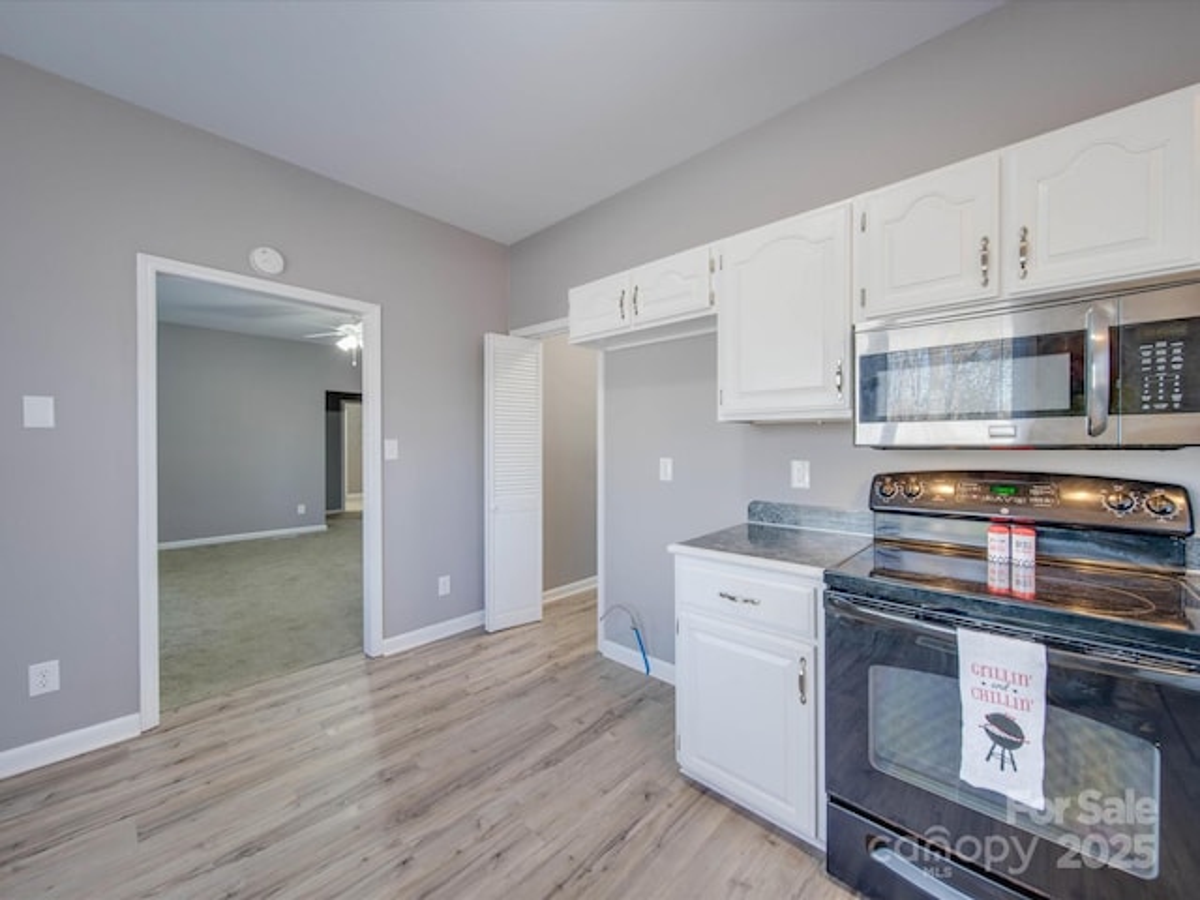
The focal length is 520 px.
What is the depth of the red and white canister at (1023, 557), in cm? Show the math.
Endpoints: (1023, 524), (1023, 598)
Physical size ~ 21.3 cm
Size in pixels = 598 - 524 = 74 px
Depth = focal length * physical size / size in pixels = 520 * 21.3 / 74 = 149.7 cm
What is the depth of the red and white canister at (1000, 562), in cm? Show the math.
Endpoints: (998, 522), (998, 591)
Physical size ~ 20.1 cm
Size in pixels = 591 - 522 = 69 px
Depth = focal length * physical size / size in pixels = 520 * 20.1 / 69 = 151.5 cm
